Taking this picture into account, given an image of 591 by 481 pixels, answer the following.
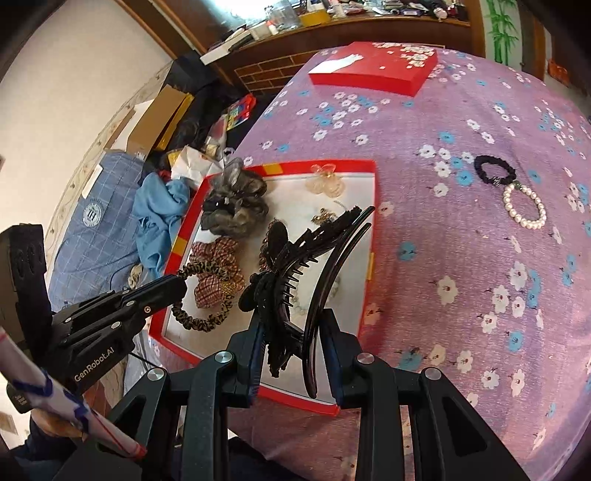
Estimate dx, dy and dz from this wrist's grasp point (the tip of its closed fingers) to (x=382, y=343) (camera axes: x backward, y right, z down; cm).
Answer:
(-5.6, 8.2, 4.5)

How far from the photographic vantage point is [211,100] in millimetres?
903

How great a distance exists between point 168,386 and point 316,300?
0.075 metres

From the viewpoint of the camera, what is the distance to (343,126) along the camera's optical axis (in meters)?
0.315

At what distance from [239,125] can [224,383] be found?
3.580 ft

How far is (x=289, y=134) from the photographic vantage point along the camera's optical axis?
356 millimetres

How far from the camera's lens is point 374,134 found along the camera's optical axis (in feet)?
0.929

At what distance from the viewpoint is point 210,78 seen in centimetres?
91.2

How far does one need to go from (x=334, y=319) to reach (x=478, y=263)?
0.592 ft

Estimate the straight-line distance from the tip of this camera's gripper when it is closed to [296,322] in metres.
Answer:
0.098

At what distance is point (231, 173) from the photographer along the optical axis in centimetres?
26.5

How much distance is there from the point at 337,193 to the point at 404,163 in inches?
3.92

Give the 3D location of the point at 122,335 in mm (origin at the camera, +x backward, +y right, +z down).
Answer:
(-101, -101, 47)

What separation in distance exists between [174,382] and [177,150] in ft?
3.210

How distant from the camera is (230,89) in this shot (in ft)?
3.183

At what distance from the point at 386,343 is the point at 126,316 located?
0.693ft

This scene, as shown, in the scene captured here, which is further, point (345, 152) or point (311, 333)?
point (345, 152)

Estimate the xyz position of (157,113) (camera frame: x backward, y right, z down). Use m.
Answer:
(-0.725, -0.594, -0.629)

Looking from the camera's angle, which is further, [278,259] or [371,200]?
[371,200]

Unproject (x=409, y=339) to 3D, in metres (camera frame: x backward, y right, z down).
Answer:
(-0.177, 0.107, 0.076)

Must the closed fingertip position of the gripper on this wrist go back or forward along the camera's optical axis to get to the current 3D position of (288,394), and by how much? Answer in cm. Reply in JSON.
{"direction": "forward", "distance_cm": 6.5}

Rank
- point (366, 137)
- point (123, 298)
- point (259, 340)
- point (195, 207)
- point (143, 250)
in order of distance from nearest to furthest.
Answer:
point (259, 340) < point (123, 298) < point (366, 137) < point (195, 207) < point (143, 250)

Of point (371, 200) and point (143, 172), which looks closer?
point (371, 200)

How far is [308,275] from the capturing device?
237 millimetres

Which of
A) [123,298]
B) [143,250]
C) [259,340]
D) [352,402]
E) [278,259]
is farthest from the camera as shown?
[143,250]

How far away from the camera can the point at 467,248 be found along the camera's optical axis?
181 mm

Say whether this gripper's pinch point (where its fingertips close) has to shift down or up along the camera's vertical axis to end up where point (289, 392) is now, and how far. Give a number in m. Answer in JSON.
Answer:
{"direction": "down", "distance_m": 0.100}
